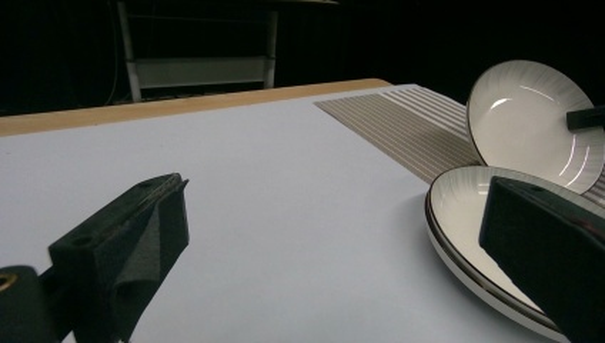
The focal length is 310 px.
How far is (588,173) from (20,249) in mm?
559

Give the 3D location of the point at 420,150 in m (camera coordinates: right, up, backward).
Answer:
(0.159, 0.029, -0.419)

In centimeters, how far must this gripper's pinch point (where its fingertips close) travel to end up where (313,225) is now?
16.8

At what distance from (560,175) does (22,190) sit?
1.860ft

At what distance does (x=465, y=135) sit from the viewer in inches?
18.92

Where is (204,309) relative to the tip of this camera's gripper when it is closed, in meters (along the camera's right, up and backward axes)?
(-0.072, -0.081, -0.084)

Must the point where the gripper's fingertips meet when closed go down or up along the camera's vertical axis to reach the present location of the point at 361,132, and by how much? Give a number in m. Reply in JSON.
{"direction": "up", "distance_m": 0.064}

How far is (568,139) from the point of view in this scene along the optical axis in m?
0.39

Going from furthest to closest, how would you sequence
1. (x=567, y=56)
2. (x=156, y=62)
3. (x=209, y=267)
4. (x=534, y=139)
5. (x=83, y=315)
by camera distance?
(x=156, y=62), (x=567, y=56), (x=534, y=139), (x=209, y=267), (x=83, y=315)

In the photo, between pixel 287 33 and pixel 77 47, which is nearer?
pixel 77 47

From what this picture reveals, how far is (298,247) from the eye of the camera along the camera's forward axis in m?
0.25

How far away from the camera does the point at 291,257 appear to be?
0.24 metres

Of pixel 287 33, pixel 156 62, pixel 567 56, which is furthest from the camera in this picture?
pixel 287 33

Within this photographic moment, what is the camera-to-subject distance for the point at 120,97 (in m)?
1.58

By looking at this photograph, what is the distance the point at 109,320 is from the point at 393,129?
45.0 centimetres

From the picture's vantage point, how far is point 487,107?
1.317 feet

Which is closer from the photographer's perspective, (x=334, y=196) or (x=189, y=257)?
(x=189, y=257)

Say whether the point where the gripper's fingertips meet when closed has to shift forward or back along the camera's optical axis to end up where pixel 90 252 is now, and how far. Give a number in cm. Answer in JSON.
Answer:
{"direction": "back", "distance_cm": 5.9}

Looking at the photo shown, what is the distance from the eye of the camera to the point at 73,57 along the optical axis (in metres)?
1.34

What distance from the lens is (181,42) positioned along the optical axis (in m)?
1.57

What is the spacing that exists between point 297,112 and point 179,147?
19.0 cm

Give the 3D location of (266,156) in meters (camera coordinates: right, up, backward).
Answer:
(-0.043, 0.018, -0.361)

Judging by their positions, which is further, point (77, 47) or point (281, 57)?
point (281, 57)

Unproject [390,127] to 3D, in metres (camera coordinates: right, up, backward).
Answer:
(0.131, 0.066, -0.466)

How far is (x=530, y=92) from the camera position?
41.0 cm

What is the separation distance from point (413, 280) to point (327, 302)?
0.241 feet

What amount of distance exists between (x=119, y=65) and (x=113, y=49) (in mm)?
72
